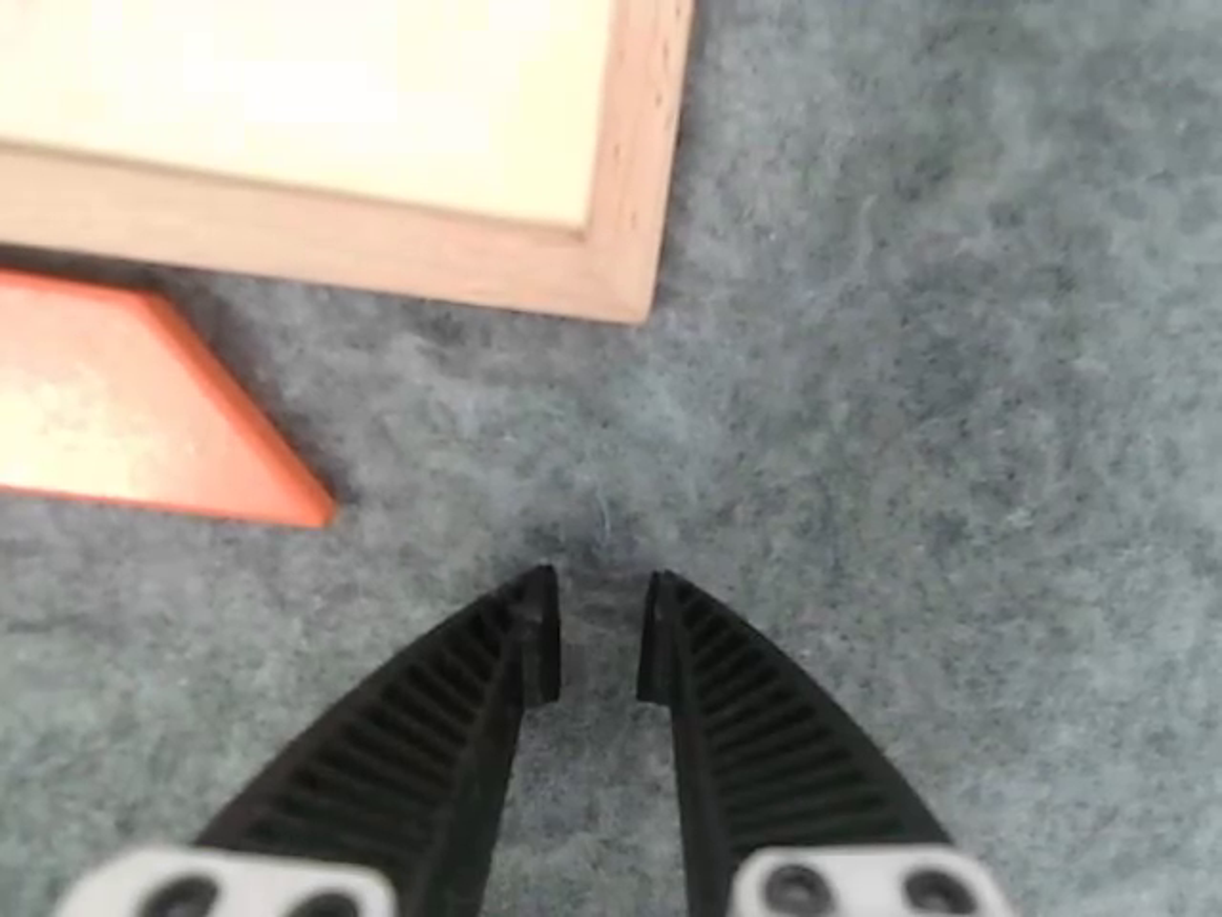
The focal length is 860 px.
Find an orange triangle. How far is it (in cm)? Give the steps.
Location: (121, 411)
Edges: (151, 507), (177, 316)
Apparent size = sqrt((177 - 151)^2 + (507 - 316)^2) = 193 px
Actual size ≈ 2.3 cm
Distance = focal length * actual size / apparent size = 860 * 2.3 / 193 = 10.2 cm
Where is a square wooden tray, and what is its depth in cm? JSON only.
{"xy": [65, 199], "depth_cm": 10.4}
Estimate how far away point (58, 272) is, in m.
0.107
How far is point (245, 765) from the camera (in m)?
0.121
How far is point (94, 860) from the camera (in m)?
0.119
